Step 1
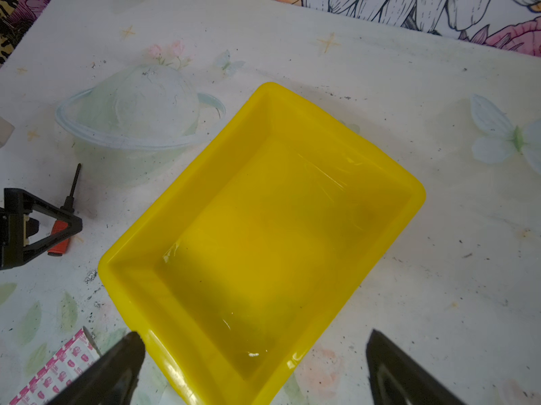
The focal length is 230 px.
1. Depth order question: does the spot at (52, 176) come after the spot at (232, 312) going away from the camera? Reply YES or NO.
YES.
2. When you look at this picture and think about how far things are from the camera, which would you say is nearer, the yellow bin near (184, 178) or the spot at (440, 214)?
The yellow bin near (184, 178).
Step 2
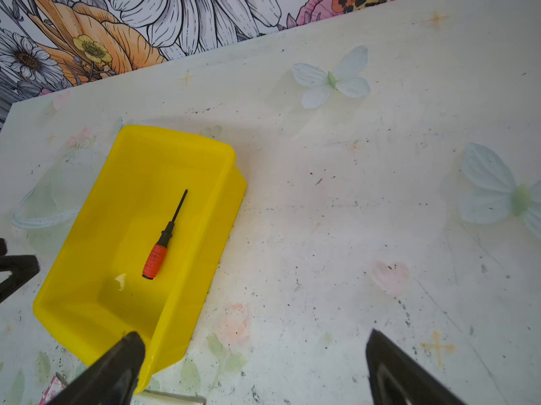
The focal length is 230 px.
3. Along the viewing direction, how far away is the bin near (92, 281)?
29.0 centimetres.
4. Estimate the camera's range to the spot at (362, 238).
25.2 centimetres.
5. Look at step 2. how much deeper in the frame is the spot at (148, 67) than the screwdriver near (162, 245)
14.3 centimetres.
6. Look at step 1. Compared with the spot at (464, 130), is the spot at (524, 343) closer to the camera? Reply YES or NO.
YES.
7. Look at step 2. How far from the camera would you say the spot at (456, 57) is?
29.4 centimetres.
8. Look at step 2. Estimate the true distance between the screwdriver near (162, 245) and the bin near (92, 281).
10.7 centimetres.
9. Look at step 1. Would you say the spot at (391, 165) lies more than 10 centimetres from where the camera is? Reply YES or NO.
YES.
